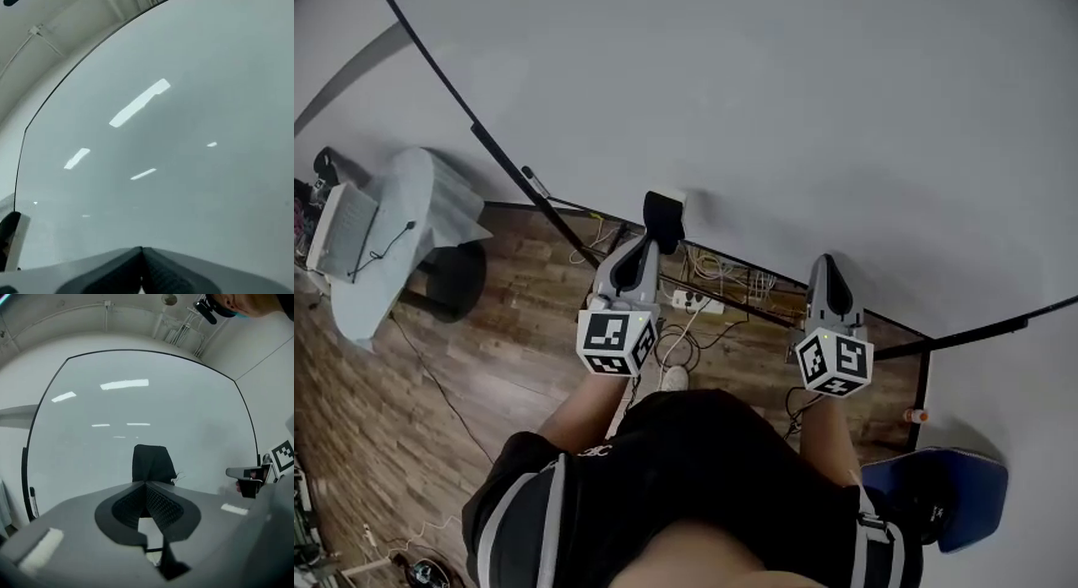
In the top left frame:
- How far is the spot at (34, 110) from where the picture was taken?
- Looks like 129.1 centimeters.
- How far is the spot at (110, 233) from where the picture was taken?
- Looks like 16.9 centimeters.
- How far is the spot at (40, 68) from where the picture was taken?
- Looks like 162.4 centimeters.
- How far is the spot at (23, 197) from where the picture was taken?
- Looks like 41.0 centimeters.
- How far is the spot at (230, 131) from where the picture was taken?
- Looks like 14.0 centimeters.
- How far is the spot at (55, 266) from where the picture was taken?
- Looks like 20.3 centimeters.
